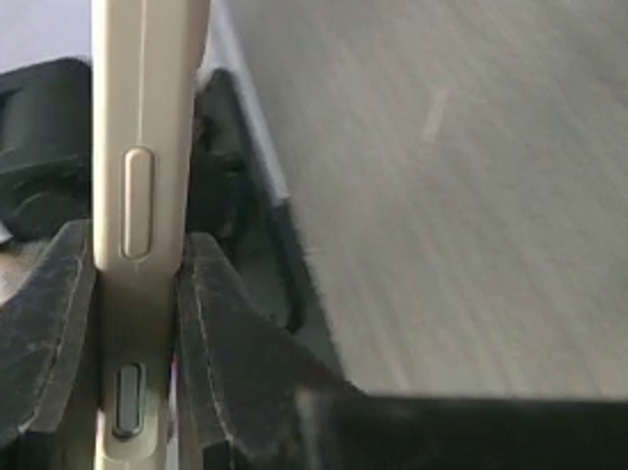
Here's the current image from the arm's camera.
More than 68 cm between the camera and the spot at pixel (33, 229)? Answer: no
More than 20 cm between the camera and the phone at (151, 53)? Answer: no
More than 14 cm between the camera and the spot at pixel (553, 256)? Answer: yes
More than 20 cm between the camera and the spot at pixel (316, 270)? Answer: yes
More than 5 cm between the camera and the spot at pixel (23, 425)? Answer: yes
